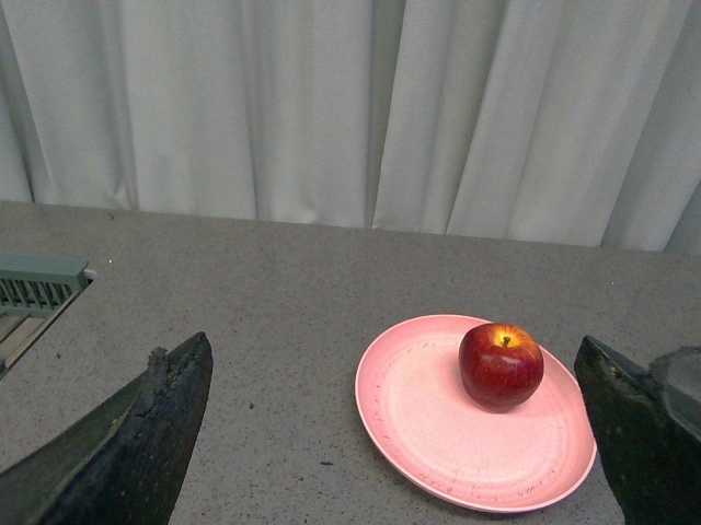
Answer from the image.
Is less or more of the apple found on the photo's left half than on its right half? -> less
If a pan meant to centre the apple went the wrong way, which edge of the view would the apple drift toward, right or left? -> right
